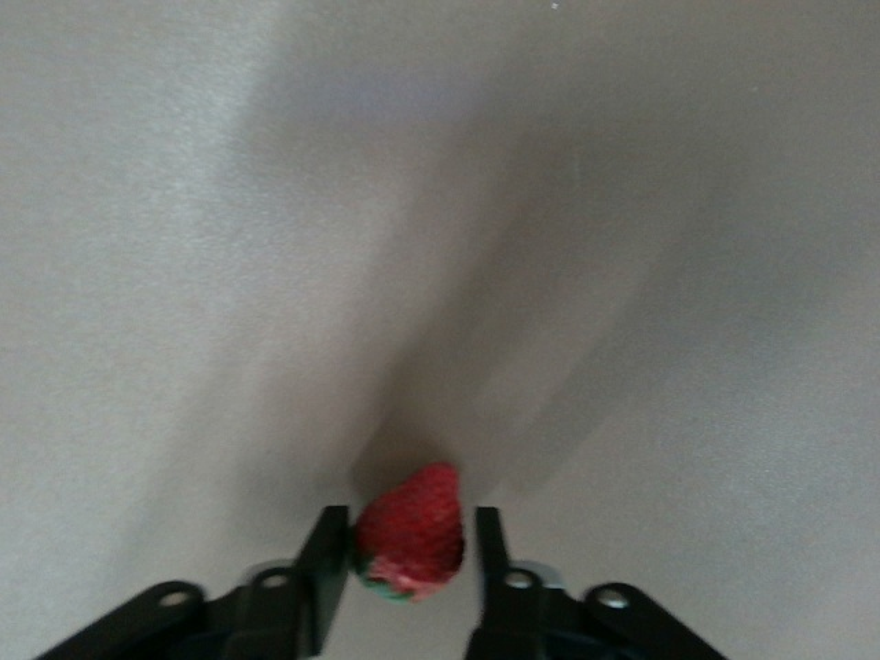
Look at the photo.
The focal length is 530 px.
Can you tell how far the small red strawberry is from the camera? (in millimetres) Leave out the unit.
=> 141
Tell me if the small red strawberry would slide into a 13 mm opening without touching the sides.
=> No
